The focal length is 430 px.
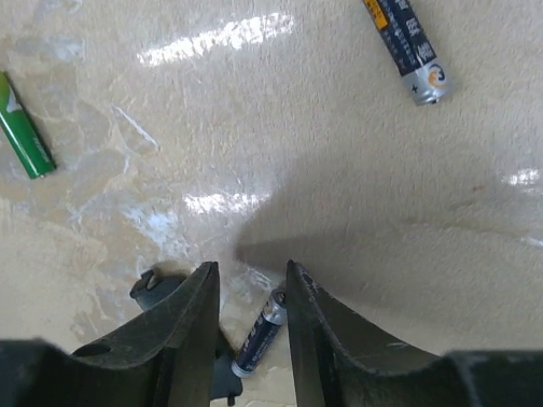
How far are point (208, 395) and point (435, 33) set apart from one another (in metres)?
0.117

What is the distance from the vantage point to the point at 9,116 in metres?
0.160

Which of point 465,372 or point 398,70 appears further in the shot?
point 398,70

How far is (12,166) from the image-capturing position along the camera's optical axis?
0.591 feet

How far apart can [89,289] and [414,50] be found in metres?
0.165

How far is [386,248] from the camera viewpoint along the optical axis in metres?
0.137

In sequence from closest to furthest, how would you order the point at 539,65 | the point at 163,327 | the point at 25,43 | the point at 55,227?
1. the point at 163,327
2. the point at 539,65
3. the point at 25,43
4. the point at 55,227

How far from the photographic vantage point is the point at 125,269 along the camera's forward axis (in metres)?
0.179

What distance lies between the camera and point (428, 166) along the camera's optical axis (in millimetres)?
124

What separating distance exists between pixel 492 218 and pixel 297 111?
65 millimetres

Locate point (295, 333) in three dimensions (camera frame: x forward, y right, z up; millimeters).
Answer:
(113, 6, -35)

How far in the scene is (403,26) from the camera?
106 millimetres

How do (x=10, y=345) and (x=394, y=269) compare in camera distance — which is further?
(x=394, y=269)

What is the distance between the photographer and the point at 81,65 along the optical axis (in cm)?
15.1

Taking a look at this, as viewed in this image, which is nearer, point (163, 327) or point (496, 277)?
point (163, 327)

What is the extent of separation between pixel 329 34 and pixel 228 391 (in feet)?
0.466

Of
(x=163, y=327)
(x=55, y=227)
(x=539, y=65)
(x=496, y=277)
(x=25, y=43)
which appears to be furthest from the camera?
(x=55, y=227)

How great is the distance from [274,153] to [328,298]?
0.052 m

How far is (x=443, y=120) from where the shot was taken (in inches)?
4.67

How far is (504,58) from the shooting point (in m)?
0.109

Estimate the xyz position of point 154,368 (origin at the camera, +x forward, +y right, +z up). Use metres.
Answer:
(0.061, -0.017, -0.024)

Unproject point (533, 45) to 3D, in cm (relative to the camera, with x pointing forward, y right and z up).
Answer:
(10.6, 6.4, 3.8)

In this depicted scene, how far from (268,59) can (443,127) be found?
5.4 cm
